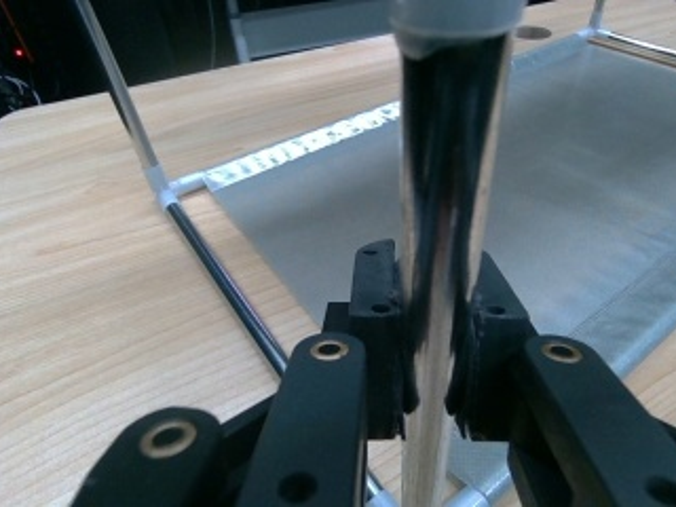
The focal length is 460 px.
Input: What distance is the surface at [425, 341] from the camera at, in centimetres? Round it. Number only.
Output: 7
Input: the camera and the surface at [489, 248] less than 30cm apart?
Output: yes
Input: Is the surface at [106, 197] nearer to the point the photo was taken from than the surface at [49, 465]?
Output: no
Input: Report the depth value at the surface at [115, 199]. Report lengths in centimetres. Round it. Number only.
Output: 32
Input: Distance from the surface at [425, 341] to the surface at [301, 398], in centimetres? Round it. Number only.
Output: 2
